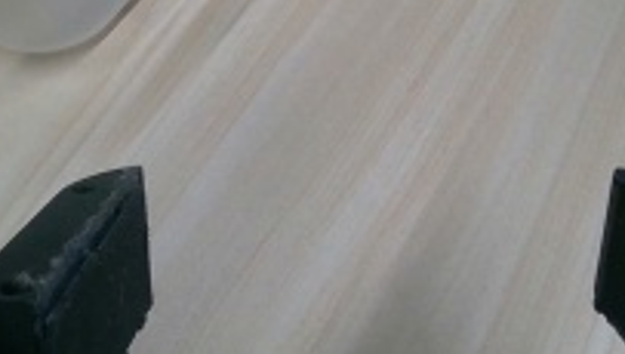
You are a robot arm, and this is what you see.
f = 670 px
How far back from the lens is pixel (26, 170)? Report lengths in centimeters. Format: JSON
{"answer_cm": 17.3}
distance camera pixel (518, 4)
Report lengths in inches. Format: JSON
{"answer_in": 8.0}
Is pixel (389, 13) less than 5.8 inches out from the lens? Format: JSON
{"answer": false}
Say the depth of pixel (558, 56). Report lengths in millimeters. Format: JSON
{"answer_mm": 194}
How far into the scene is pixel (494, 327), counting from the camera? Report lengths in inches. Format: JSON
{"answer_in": 6.1}
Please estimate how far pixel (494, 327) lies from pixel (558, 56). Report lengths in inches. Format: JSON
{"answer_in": 3.4}
